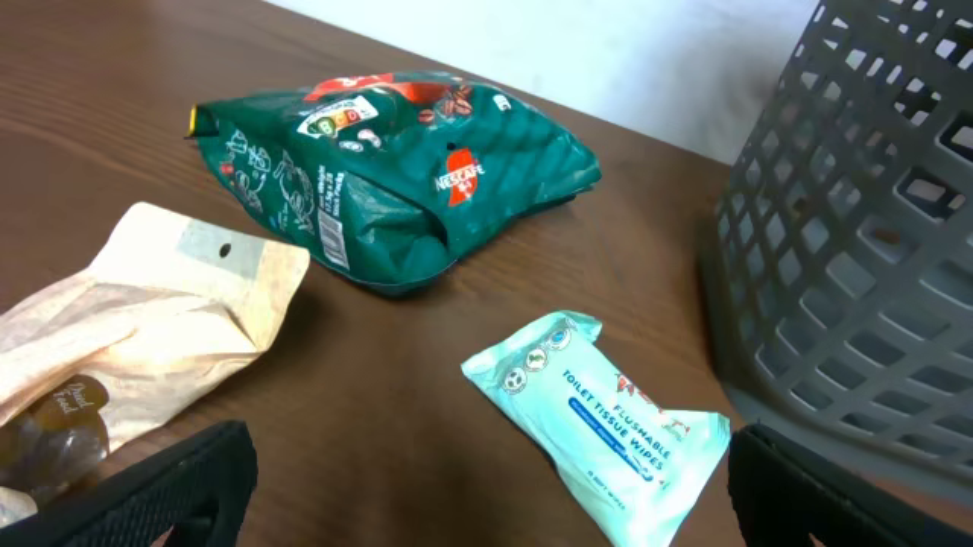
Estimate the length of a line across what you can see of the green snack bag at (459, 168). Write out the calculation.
True size ≈ 22.8 cm
Opposite edges: (247, 208), (584, 146)
Size in pixels = √((584 − 247)² + (208 − 146)²) = 343 px
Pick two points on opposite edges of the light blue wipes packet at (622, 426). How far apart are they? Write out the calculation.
True size ≈ 11.5 cm
Opposite edges: (532, 324), (691, 505)
Size in pixels = √((691 − 532)² + (505 − 324)²) = 241 px
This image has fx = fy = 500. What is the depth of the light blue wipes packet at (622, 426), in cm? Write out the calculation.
Distance from the camera = focal length × true size ÷ size in pixels = 500 × 11.5 ÷ 241 = 23.9 cm
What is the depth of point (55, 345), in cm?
17.9
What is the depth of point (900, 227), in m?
0.200
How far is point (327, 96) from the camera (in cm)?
28.9
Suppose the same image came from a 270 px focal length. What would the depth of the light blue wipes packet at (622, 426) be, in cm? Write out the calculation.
Distance from the camera = focal length × true size ÷ size in pixels = 270 × 11.5 ÷ 241 = 12.9 cm
